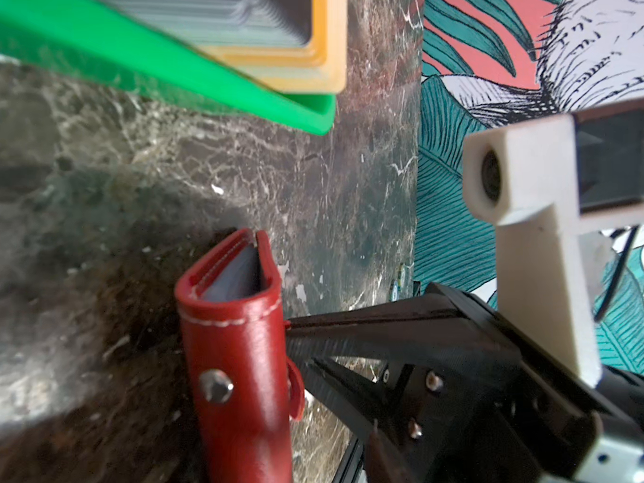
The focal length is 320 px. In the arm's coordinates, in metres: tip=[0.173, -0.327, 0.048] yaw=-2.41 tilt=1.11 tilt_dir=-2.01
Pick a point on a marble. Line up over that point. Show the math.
Marble: at (42, 193)
Where the gripper would land: (194, 416)
Offset right in the picture: about -0.041 m
Offset up in the picture: about 0.068 m
Picture right, in the arm's axes = (cos(yaw), sin(yaw)) = (cos(-2.41), sin(-2.41)) = (-0.744, -0.668)
Picture up, in the arm's axes = (-sin(yaw), cos(yaw)) = (0.668, -0.744)
Move = offset right * picture right + offset up * picture up = -0.041 * (-0.744, -0.668) + 0.068 * (0.668, -0.744) = (0.076, -0.023) m
New position = tip + move = (0.173, -0.327) + (0.076, -0.023) = (0.249, -0.350) m
Length of the move = sqrt(0.076^2 + (-0.023)^2) = 0.079 m
Already lined up (within 0.02 m)? 0.079 >= 0.02, so no
